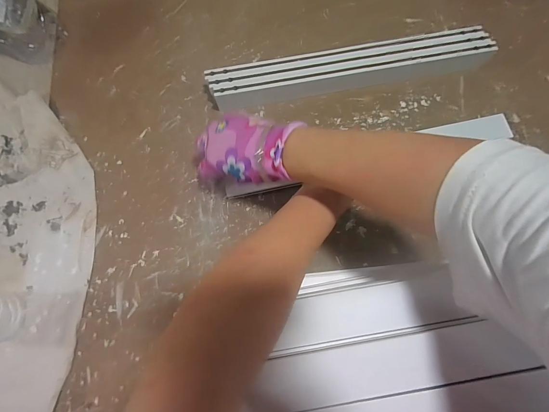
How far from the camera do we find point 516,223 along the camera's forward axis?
15.6 cm

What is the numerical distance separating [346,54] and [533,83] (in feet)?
1.056

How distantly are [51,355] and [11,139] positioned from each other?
1.078 ft

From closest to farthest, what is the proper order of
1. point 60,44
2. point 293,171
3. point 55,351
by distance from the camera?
point 293,171
point 55,351
point 60,44

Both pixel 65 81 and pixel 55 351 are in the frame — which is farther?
pixel 65 81

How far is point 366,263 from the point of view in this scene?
1.277 feet

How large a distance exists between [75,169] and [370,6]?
1.840 feet

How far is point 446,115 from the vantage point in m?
0.443

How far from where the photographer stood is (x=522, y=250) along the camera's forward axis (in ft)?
0.513

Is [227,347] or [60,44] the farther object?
[60,44]

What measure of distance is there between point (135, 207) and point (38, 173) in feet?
0.527

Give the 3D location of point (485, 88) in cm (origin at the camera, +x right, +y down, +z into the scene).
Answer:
(34.4, -19.2, 45.4)

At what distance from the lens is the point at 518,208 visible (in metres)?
0.155

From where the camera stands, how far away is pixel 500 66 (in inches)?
18.27

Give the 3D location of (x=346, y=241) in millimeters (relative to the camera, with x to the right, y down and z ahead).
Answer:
(102, 50, 397)

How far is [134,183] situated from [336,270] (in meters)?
0.324

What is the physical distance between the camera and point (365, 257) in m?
0.392

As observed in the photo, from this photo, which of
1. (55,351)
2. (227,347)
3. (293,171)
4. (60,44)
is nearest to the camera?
(227,347)

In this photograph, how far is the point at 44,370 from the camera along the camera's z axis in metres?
0.356

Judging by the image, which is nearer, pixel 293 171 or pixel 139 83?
pixel 293 171

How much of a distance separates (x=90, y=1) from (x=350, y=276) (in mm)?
648

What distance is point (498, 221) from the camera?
16.3cm

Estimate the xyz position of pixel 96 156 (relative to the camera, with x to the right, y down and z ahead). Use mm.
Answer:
(-276, -77, 432)
